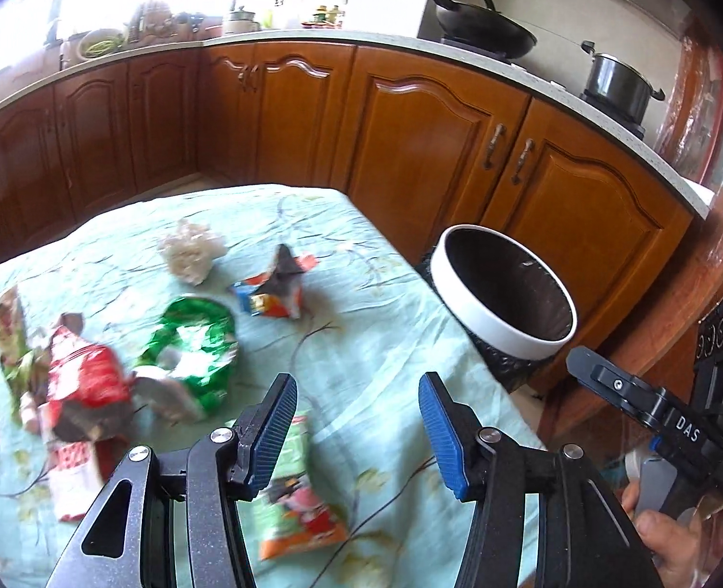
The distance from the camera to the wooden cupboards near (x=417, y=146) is 65.5 cm.
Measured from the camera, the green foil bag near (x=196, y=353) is 17.2 cm away.
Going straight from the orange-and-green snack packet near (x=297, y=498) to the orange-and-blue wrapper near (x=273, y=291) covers 15.6 cm.
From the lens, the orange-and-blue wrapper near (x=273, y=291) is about 22.8 cm away.
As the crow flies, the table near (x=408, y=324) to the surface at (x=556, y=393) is 82.8 cm.
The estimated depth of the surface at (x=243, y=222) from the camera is 33.3 cm.
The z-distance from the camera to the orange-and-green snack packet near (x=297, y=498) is 11.3 cm.
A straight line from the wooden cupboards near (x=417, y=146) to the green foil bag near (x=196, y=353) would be 67.3 cm long.
